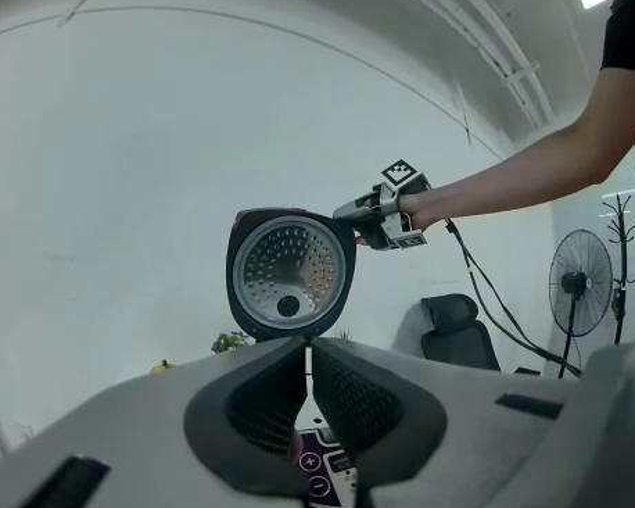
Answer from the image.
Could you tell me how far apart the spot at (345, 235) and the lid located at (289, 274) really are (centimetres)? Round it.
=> 15 cm
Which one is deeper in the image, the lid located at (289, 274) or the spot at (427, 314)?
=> the spot at (427, 314)
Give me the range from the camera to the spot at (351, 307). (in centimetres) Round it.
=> 76 cm
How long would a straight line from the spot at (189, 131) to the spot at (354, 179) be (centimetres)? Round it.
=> 61 cm
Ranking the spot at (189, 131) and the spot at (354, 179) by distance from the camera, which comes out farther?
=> the spot at (354, 179)
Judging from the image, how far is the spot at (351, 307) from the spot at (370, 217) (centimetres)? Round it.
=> 43 cm
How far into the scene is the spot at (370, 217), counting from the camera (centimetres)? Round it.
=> 42 cm
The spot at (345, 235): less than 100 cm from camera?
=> yes
